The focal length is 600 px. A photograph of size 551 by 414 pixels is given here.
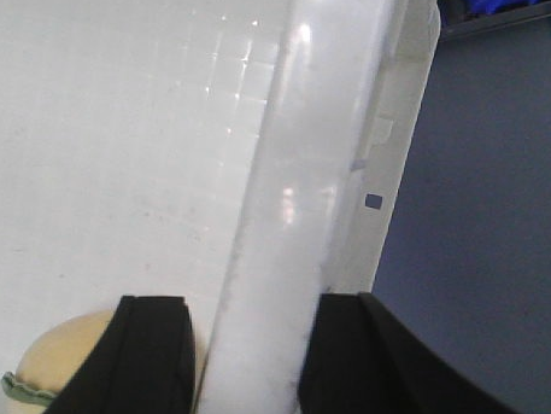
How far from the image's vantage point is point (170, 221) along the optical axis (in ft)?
1.097

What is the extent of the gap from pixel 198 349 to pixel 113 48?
17.6 cm

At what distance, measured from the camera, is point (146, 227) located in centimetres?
34.0

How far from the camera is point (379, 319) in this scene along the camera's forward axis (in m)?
0.103

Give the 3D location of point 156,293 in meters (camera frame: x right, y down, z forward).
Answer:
(-0.067, 0.049, 0.334)

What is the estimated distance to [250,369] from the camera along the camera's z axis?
4.04 inches

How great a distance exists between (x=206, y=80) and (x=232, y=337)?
0.799ft

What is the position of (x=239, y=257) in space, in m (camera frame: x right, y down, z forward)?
(-0.006, 0.009, 0.104)

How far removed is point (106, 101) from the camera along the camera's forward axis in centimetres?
34.4

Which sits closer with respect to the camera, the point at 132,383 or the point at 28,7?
the point at 132,383

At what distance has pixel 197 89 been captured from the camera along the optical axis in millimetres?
328

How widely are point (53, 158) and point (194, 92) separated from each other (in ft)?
0.332

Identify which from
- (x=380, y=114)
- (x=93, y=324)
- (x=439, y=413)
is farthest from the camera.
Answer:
(x=93, y=324)

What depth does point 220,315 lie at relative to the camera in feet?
0.343

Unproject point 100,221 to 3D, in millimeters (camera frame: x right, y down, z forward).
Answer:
(-104, 9, 351)

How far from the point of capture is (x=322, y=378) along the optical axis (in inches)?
3.66

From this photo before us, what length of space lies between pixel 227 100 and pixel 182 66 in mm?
34

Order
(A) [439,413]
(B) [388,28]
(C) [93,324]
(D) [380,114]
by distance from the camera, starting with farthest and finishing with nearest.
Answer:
(C) [93,324]
(D) [380,114]
(B) [388,28]
(A) [439,413]

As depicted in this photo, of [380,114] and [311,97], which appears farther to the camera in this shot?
[380,114]

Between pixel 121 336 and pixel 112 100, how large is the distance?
26.8 cm

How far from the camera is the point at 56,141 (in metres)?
0.357

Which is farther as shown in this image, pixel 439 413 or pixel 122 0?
pixel 122 0

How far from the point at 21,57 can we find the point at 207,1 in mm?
125
